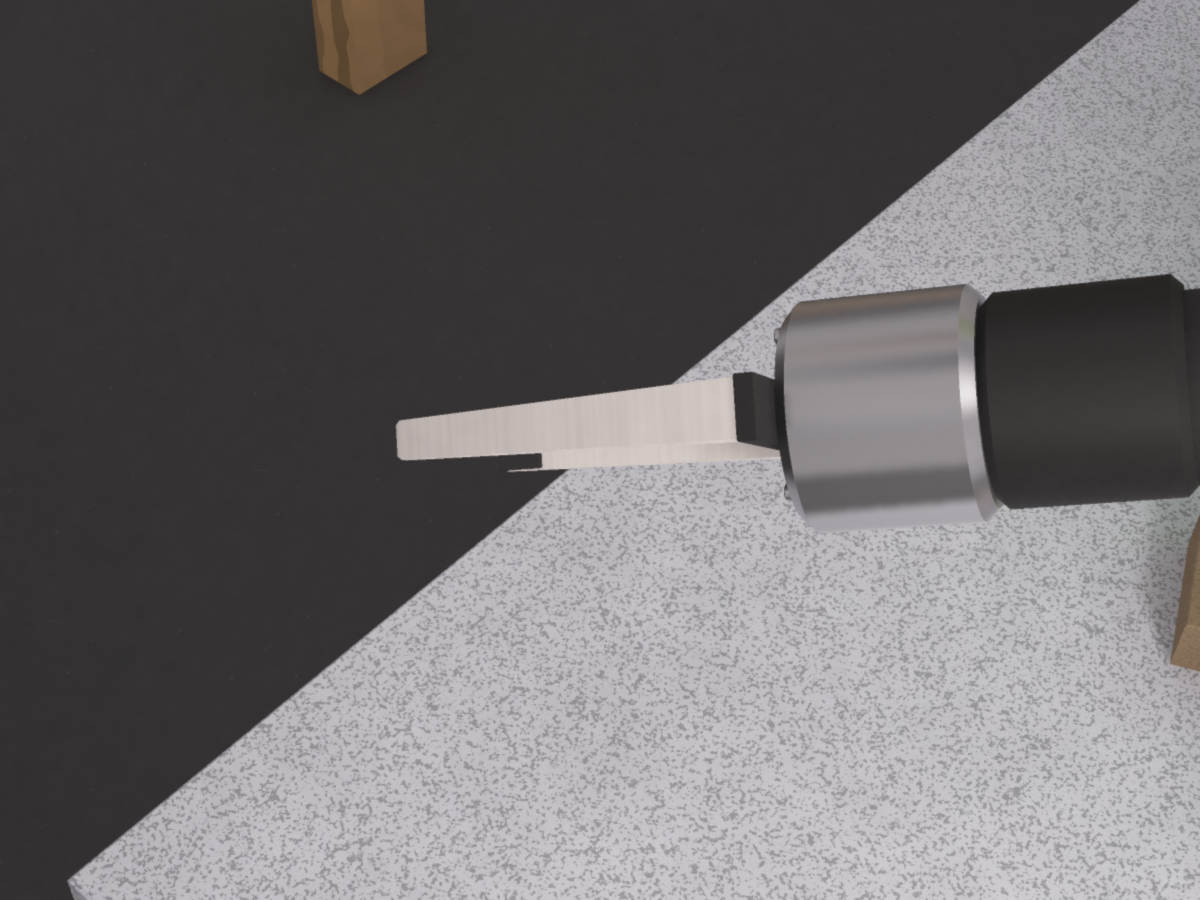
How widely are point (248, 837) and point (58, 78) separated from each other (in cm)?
173.1

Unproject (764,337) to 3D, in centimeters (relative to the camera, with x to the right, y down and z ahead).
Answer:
(9.3, -6.4, 109.2)

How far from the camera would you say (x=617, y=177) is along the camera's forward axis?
2.29 meters

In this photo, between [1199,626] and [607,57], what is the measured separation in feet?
5.44

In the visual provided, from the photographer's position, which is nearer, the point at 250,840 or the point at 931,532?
the point at 250,840

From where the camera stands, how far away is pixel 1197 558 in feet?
3.11

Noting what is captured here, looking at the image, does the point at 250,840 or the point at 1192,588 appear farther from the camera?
the point at 1192,588

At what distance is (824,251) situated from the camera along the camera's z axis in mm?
2210

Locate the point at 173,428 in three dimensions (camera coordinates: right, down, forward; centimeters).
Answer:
(-44.2, -2.2, 200.6)

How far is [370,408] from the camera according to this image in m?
2.03

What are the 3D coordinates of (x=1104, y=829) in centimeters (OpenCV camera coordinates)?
(23.0, 17.3, 88.1)

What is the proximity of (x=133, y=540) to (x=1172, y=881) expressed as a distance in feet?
4.16

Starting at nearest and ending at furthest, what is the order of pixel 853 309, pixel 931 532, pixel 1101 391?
pixel 1101 391
pixel 853 309
pixel 931 532

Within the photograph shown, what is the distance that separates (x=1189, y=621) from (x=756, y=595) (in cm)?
20.8

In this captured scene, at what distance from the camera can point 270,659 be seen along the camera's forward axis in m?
1.81

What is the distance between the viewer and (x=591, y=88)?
2.40 meters

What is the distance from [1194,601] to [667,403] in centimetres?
50.2

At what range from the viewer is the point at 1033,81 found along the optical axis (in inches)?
95.75

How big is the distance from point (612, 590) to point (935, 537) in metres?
0.17

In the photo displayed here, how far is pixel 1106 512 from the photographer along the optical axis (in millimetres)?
1009

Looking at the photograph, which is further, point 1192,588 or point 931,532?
point 931,532

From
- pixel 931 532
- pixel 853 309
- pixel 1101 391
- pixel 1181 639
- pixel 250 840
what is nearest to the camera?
pixel 1101 391

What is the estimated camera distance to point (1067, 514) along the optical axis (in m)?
1.01
